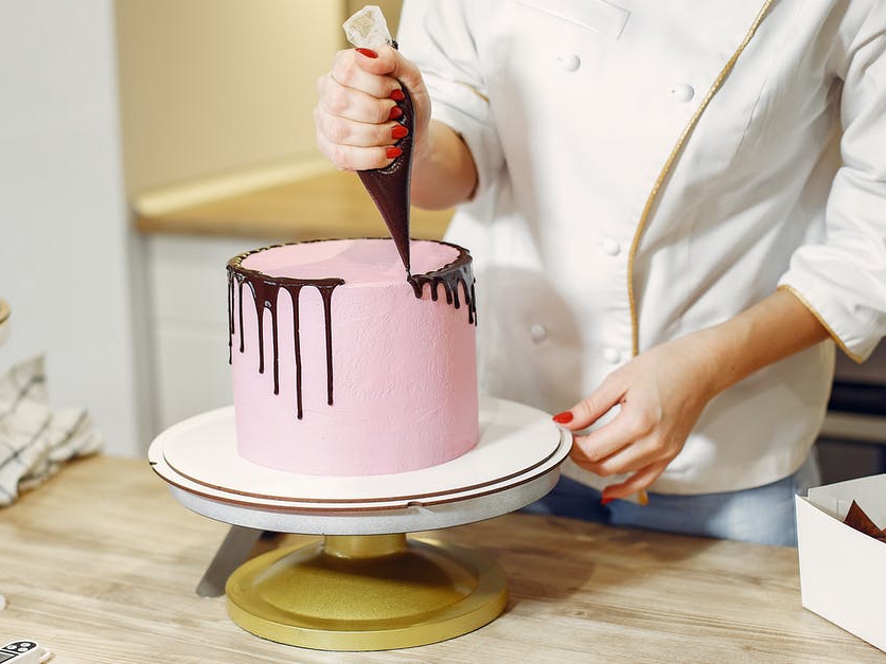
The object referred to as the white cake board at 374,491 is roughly 0.28 meters long.
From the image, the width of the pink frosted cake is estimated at 0.18 meters.
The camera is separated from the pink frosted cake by 1.37 meters.
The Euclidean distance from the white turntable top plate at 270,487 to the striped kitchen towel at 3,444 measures 0.46 meters.
